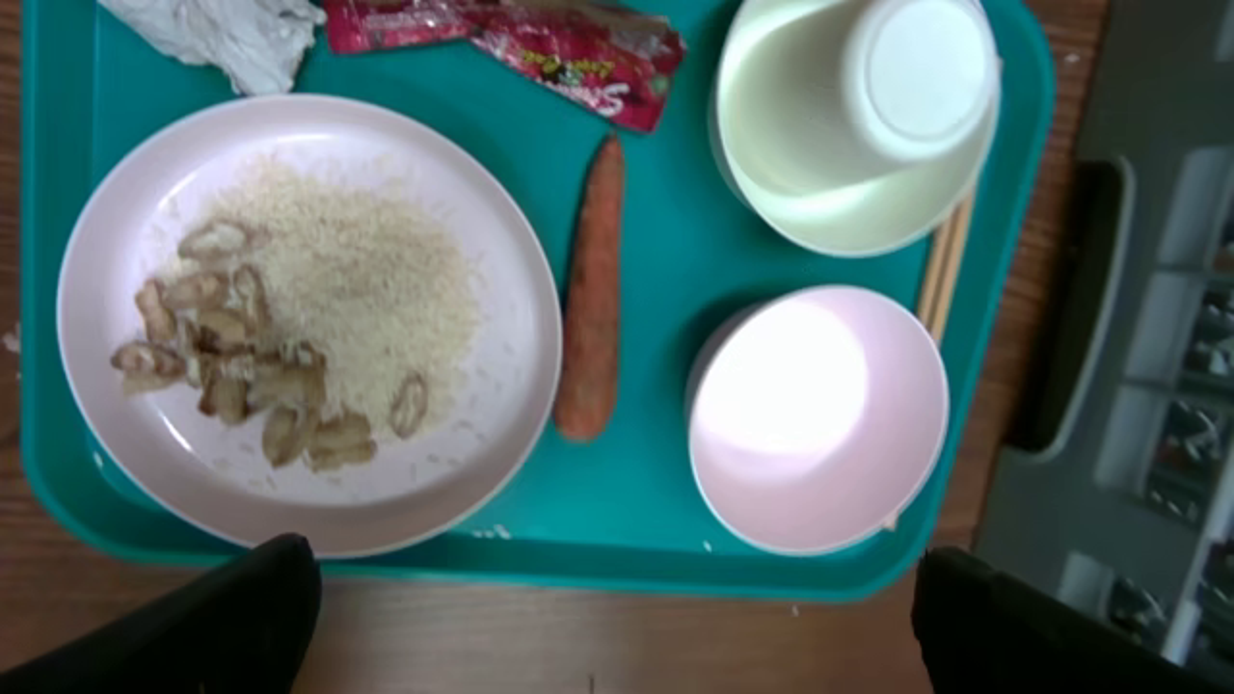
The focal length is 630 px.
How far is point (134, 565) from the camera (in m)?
0.27
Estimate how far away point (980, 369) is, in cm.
33.7
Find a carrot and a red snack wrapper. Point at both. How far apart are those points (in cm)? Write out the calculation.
Carrot: pixel (592, 295), depth ≈ 26.5 cm
Red snack wrapper: pixel (602, 51), depth ≈ 24.3 cm
Difference across the image ≈ 9.4 cm
Depth difference = 26.5 − 24.3 = 2.2 cm
Straight-line distance = √(difference across the image² + depth difference²) = √(9.4² + 2.2²) = 9.7 cm
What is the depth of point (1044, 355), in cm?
34.3
